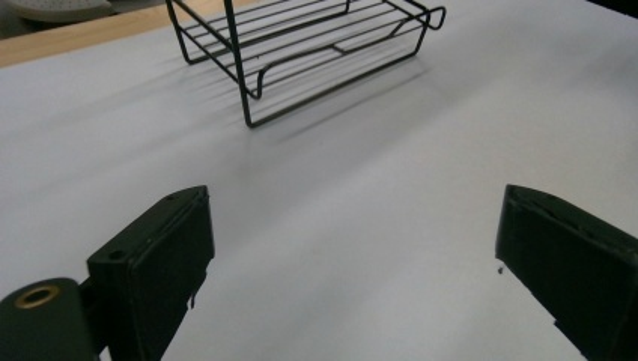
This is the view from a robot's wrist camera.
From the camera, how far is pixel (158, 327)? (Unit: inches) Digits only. 2.6
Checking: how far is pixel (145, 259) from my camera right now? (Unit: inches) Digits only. 2.4
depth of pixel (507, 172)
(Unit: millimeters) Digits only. 234
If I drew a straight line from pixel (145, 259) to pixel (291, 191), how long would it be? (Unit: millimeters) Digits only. 149
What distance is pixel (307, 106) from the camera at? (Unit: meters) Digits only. 0.267
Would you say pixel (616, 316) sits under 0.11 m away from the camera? Yes.
